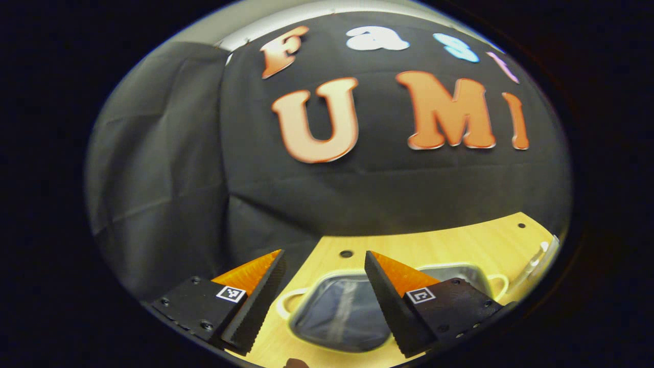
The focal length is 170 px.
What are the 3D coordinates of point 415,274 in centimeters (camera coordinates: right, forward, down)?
(6.4, 8.9, 7.1)

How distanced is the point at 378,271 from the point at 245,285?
0.312 ft

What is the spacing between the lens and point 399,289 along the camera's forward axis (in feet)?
0.249

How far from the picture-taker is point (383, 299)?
8.3cm

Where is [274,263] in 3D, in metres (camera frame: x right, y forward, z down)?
(-0.042, 0.115, 0.070)

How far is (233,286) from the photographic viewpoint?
0.073 m

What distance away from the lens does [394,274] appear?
3.73 inches

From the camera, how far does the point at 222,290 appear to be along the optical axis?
6.1 centimetres

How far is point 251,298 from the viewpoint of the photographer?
6.5 cm

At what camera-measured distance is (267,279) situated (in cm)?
9.0

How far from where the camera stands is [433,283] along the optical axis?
72 mm

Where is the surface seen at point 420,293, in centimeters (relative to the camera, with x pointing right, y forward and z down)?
(5.4, 6.2, 6.8)

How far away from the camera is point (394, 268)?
103 mm
